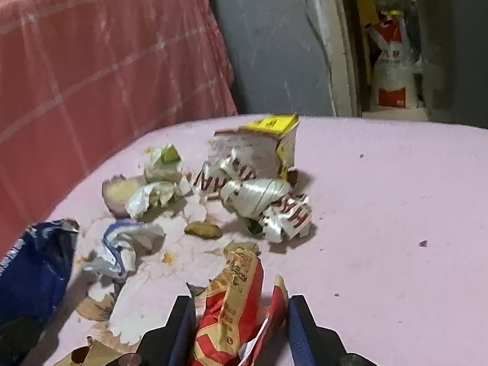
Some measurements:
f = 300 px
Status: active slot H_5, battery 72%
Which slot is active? Slot H_5
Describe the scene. Crumpled wrappers, scraps and a torn carton with a yellow part lie on a pale pink surface. Dark gripper fingers reach in from the bottom edge, with a red and gold wrapper between them. A reddish checked cloth hangs on the left, and a white and red bag stands in the background.
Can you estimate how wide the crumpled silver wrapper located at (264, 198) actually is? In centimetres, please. 2.3
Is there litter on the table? Yes, there are crumpled wrappers and scraps on it.
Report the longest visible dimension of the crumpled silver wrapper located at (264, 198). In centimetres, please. 3.3
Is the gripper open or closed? The gripper is open, with its fingers apart.
